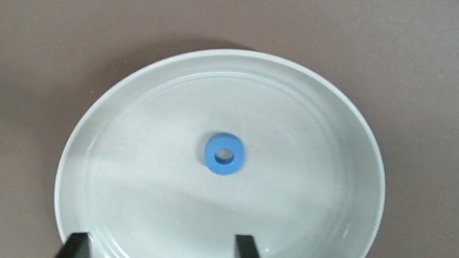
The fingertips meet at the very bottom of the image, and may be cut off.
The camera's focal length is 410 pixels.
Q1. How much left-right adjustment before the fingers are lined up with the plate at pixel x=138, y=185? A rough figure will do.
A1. About 2 centimetres to the left.

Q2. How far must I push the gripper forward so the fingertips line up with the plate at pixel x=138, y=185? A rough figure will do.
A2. The plate at pixel x=138, y=185 is 10 centimetres ahead.

